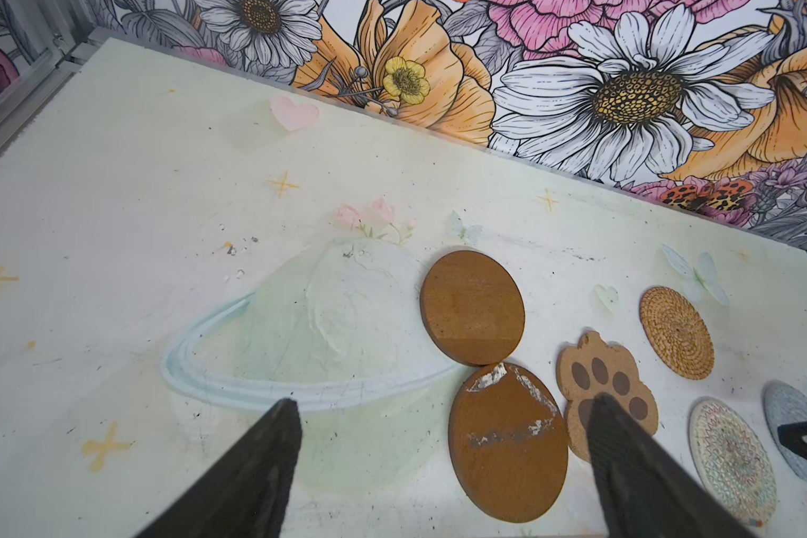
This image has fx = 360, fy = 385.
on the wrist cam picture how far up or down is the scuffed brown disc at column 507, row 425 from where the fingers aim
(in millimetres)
down by 197mm
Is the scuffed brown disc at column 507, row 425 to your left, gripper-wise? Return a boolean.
false
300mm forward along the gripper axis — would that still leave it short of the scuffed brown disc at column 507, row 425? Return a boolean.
false
